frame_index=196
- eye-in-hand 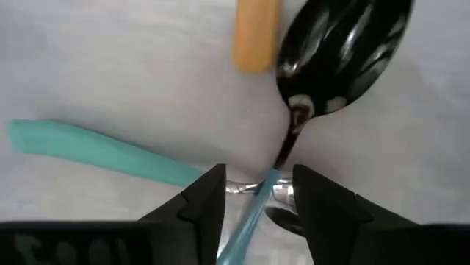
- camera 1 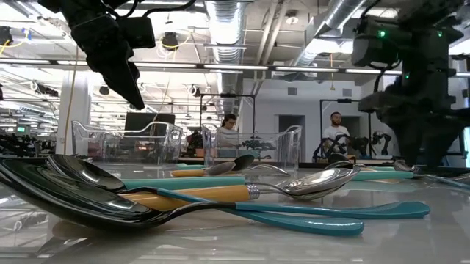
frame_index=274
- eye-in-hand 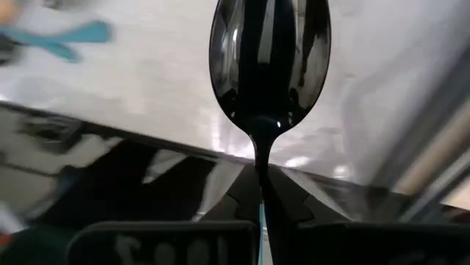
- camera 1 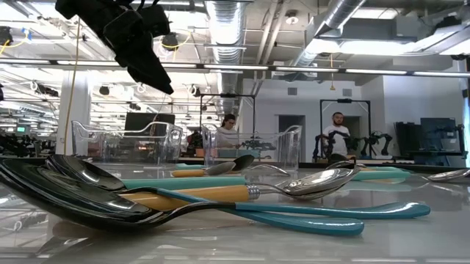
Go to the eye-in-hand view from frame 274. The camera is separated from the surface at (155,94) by 28 cm.
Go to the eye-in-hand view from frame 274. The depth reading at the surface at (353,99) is 23 cm.
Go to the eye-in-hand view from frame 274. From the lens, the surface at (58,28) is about 25 cm away.
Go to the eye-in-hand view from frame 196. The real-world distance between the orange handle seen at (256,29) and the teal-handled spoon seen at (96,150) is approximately 11 cm.
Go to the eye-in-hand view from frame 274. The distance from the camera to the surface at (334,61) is 22 cm.
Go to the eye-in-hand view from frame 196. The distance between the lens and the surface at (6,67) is 13 cm.
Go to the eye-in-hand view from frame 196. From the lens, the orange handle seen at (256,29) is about 10 cm away.
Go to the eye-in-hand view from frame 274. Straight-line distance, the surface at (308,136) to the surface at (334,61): 9 cm.
